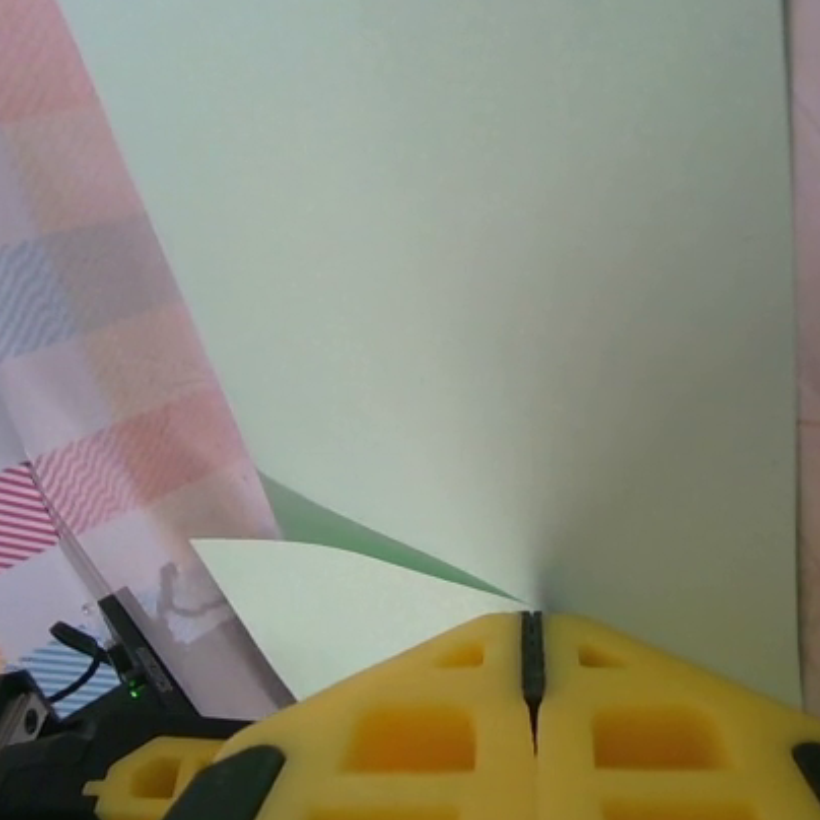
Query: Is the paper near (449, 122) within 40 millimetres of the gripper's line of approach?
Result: Nope.
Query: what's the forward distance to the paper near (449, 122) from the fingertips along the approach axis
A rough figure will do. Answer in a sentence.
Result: The paper near (449, 122) lies ahead of the gripper tips, along the gripper axis, by 8 millimetres.
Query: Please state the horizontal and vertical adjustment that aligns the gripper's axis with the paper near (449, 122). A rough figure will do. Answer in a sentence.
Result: To center the paper near (449, 122) on the tool axis, the gripper moves 8 millimetres to the left and 59 millimetres up.
